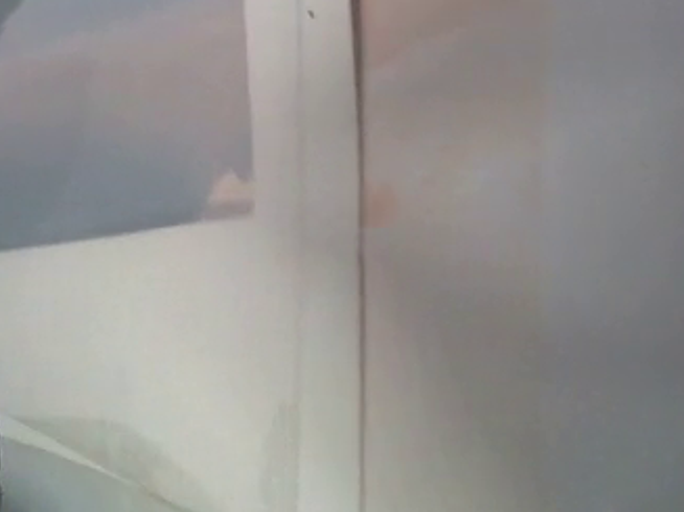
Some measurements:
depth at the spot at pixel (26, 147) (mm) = 217
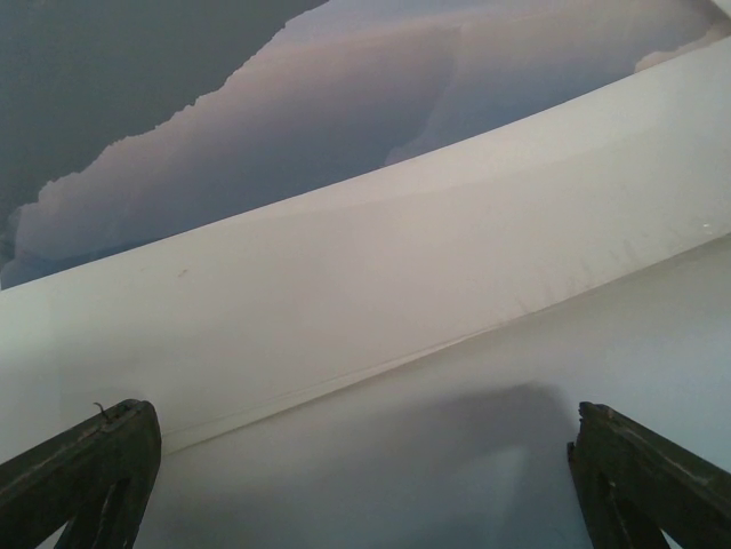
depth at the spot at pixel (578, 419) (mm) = 104
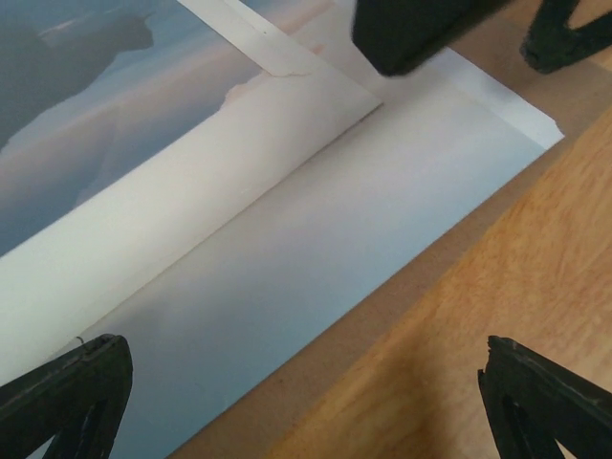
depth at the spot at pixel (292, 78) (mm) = 183
